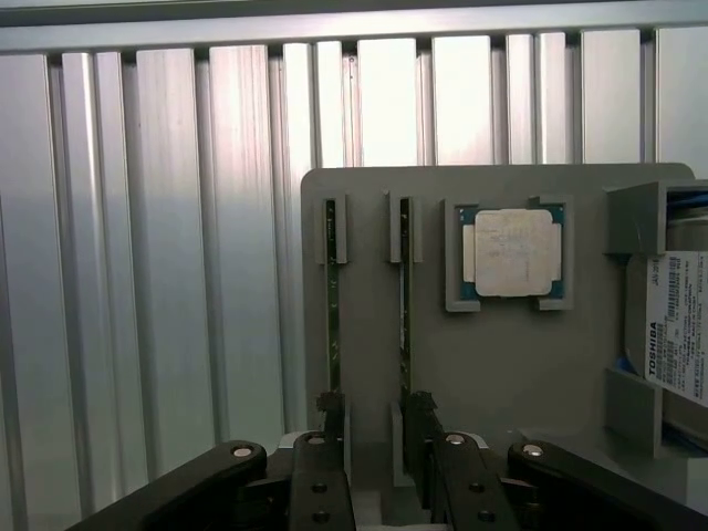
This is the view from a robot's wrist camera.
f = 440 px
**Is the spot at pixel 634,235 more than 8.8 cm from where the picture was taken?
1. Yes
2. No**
1

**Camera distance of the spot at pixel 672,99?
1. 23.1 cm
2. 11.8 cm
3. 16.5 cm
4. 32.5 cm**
1

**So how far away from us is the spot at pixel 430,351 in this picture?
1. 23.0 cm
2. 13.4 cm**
1

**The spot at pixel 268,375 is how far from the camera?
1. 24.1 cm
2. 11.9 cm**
1

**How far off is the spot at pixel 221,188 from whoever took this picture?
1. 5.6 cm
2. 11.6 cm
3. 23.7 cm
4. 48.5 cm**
3

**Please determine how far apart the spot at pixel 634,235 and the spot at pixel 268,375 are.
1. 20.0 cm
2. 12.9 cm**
1

